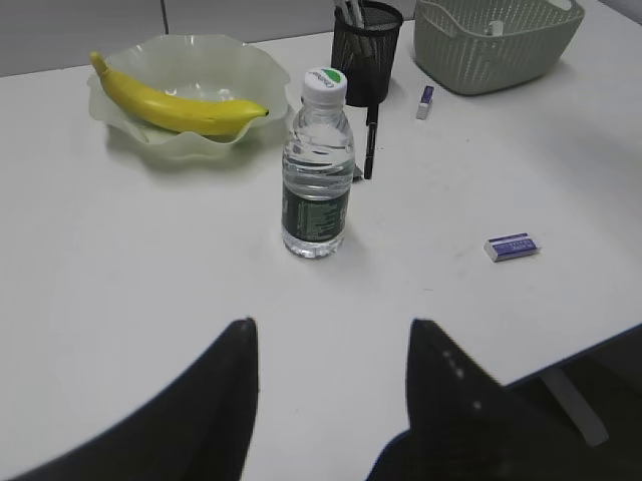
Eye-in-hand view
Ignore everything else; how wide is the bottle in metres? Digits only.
0.057
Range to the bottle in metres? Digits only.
0.374
